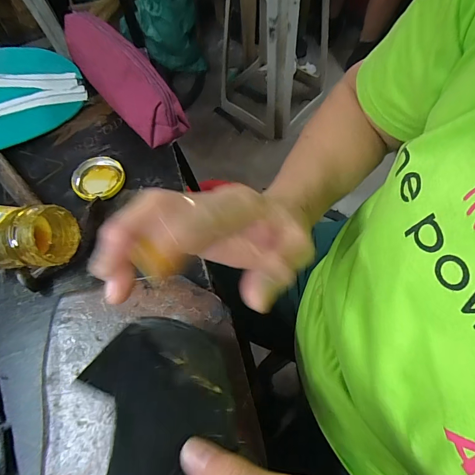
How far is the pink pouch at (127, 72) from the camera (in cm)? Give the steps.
Endpoints: (69, 13), (177, 139)
Real size ≈ 20.7 cm
Size in pixels = sqrt((177 - 69)^2 + (139 - 13)^2) = 166 px
Focal length ≈ 340 px
Depth = focal length * real size / size in pixels = 340 * 20.7 / 166 = 42.4 cm
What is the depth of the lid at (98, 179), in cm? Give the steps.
Endpoints: (70, 179), (125, 179)
Real size ≈ 6.5 cm
Size in pixels = 125 - 70 = 55 px
Depth = focal length * real size / size in pixels = 340 * 6.5 / 55 = 40.2 cm
